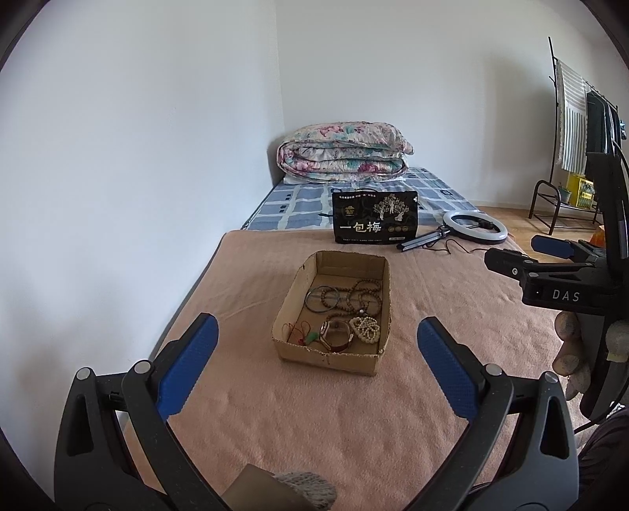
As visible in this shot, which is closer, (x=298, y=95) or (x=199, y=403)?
(x=199, y=403)

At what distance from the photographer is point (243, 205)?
2.950ft

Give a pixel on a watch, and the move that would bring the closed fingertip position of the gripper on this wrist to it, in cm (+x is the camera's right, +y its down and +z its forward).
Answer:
(336,331), offset (3.7, 10.9, 27.1)

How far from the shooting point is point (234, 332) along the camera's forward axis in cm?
41.9

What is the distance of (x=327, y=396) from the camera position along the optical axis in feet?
1.004

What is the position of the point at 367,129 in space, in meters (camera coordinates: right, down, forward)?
(0.270, -0.614, 1.137)

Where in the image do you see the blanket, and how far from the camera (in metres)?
(354,413), 0.279 metres

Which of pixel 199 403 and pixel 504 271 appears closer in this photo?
pixel 504 271

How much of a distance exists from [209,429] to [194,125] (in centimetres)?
66.7

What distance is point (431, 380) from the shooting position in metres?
0.303

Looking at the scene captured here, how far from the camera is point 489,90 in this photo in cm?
123.3

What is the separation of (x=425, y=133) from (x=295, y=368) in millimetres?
1775

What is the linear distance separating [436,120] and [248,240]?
160.8 centimetres

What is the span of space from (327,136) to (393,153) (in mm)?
360

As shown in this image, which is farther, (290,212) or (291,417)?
(290,212)

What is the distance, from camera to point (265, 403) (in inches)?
11.72

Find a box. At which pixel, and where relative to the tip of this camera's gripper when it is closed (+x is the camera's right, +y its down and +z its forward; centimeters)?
[332, 311], offset (3.4, 8.6, 32.4)

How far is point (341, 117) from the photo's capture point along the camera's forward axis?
1.521 meters

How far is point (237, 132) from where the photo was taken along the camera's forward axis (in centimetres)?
80.4

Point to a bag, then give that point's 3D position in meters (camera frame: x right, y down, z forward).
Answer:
[374,222], at (0.160, -0.068, 0.639)

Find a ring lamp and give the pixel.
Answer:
(475, 226)

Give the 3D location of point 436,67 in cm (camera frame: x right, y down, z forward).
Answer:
(88.5, -131.6, 123.8)
